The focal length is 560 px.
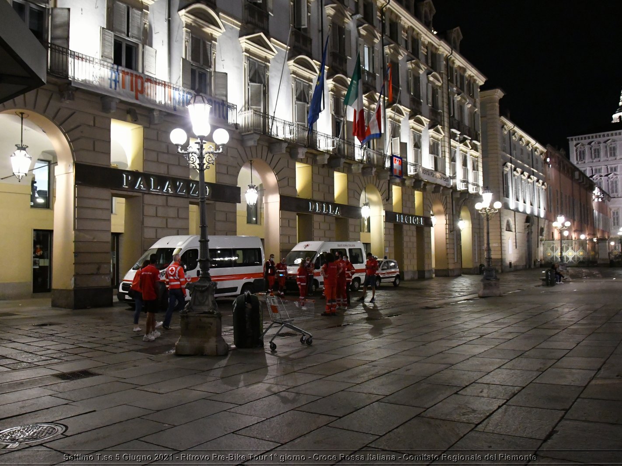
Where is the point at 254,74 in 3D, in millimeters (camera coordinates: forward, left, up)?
(24786, 2516, 7074)

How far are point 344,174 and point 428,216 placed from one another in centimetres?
1097

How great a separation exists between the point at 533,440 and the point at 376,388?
91.8 inches

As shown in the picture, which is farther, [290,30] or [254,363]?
[290,30]

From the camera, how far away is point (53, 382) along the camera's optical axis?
763 cm

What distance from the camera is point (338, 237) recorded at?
1214 inches

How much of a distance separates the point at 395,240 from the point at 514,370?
94.5 ft

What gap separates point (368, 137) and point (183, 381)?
21.8 m

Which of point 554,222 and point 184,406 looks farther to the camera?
point 554,222

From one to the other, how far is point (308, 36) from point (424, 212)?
16037mm

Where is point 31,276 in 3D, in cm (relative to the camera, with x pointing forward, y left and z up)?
(2130, 1080, -169)

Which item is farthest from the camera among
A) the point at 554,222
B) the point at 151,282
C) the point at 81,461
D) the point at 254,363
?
the point at 554,222

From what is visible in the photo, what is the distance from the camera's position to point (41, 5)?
55.5 feet

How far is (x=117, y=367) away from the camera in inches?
342

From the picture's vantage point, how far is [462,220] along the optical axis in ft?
148

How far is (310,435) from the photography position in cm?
514

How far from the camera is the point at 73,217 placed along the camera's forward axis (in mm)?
17613

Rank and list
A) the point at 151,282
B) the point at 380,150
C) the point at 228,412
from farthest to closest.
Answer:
the point at 380,150 → the point at 151,282 → the point at 228,412

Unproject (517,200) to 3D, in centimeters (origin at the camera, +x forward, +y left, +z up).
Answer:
(5696, -2095, 328)

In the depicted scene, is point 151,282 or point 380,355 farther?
point 151,282

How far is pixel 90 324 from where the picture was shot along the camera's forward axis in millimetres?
13783

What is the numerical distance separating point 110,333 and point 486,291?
15.2 metres

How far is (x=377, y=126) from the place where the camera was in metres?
28.3
